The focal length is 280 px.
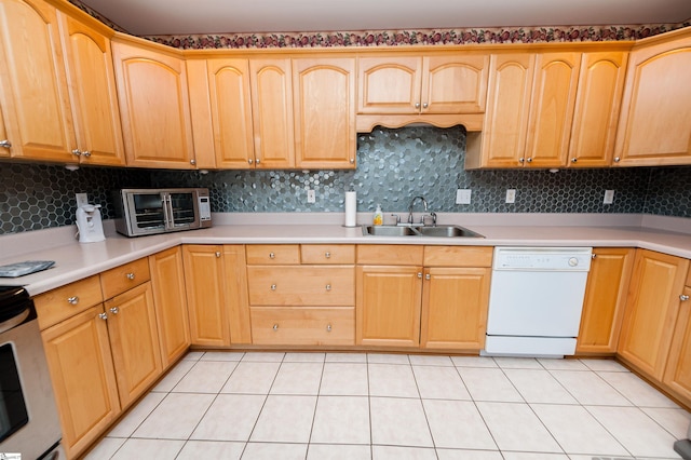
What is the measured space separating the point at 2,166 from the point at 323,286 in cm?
184

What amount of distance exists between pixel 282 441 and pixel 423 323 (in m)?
1.11

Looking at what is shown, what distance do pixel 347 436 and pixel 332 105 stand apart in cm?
202

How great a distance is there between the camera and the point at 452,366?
195cm

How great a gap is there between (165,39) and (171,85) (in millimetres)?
670

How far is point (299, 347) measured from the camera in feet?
6.84

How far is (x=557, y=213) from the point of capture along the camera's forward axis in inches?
92.2

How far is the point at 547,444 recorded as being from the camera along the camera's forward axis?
137 cm

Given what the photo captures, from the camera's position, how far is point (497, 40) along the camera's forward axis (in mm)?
2188

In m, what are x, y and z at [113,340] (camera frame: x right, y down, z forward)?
(-1.14, 0.55, 1.40)

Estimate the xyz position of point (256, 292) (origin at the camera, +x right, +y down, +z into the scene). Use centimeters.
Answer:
(-63, 44, 199)

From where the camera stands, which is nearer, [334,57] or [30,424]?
[30,424]

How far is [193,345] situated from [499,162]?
2612mm

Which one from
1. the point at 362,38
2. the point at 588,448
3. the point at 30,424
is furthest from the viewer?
the point at 362,38

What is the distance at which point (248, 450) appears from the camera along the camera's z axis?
1343 mm

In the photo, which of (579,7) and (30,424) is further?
(579,7)

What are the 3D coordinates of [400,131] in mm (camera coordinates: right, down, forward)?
(443, -803, 2299)

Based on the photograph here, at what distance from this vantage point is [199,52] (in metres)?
1.97

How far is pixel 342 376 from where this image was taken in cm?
184

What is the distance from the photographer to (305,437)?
1407 mm

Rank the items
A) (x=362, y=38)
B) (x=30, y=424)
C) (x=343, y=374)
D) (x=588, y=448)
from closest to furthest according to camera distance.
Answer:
(x=30, y=424) → (x=588, y=448) → (x=343, y=374) → (x=362, y=38)

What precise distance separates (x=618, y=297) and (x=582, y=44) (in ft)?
5.53

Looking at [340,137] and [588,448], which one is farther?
[340,137]
